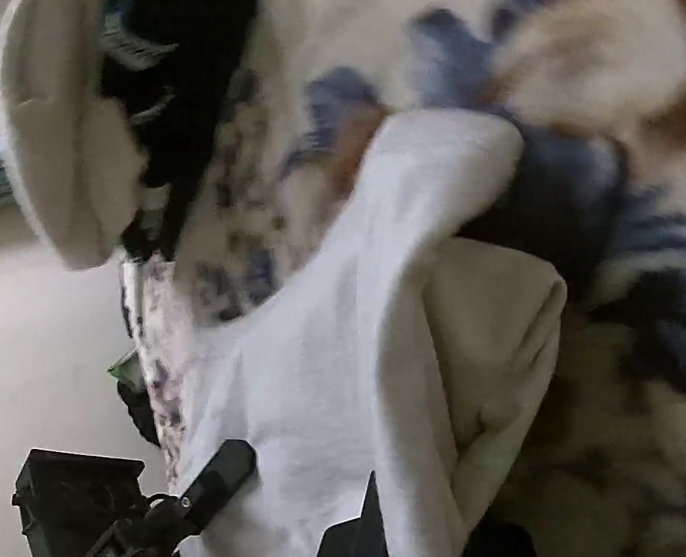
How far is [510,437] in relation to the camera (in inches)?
3.96

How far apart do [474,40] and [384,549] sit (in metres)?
0.15

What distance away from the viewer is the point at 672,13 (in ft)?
0.26

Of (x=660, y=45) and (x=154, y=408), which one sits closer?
(x=660, y=45)

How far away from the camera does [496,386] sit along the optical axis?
10.4 centimetres

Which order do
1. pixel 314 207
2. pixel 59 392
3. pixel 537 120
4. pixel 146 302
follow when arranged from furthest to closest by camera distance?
1. pixel 59 392
2. pixel 146 302
3. pixel 314 207
4. pixel 537 120

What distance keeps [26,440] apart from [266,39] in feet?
6.60

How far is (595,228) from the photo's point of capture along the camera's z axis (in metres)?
0.11

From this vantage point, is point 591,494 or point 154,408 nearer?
point 591,494

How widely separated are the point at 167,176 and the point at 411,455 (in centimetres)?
34.3

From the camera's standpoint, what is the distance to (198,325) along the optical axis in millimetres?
420

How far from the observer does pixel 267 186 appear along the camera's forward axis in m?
0.27

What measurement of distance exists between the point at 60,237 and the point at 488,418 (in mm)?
411

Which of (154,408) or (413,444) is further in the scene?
(154,408)

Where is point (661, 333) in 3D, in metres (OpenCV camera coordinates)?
(0.073, 0.010, 0.091)

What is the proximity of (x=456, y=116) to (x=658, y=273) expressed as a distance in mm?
75

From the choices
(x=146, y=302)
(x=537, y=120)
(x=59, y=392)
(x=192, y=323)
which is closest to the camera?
(x=537, y=120)

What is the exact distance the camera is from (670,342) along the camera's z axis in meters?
0.09

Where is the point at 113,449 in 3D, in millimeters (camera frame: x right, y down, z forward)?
(-1019, 673, 1760)

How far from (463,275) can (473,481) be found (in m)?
0.05

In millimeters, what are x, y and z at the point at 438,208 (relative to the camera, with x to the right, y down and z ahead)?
(22, -17, 106)

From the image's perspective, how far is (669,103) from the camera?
8.4 cm

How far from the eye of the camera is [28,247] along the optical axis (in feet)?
6.10
